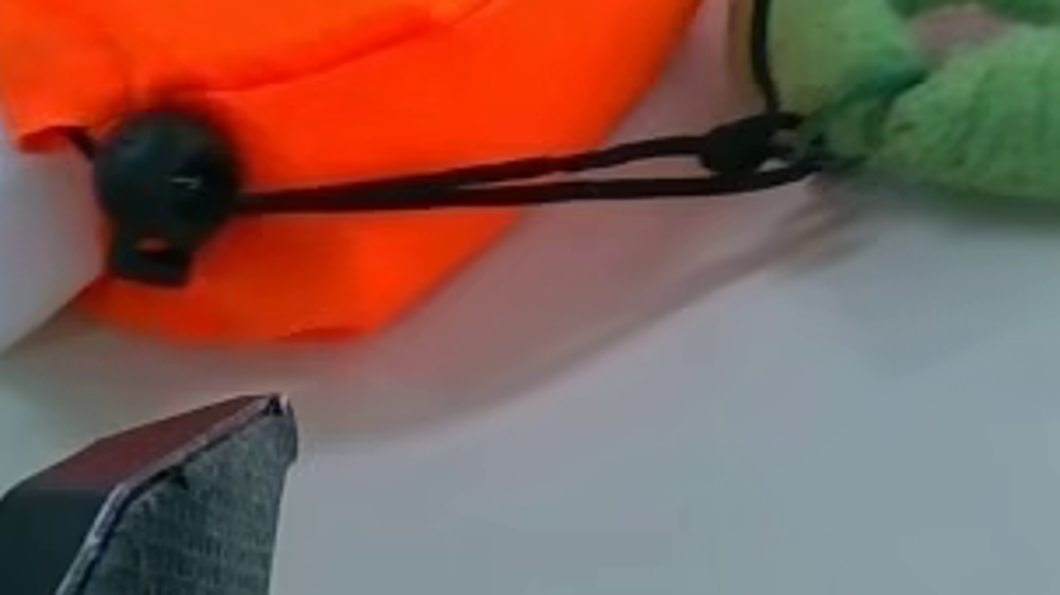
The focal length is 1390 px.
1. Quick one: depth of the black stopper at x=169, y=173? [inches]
Around 6.5 in
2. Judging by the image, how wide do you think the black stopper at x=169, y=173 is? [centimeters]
Around 1.6 cm
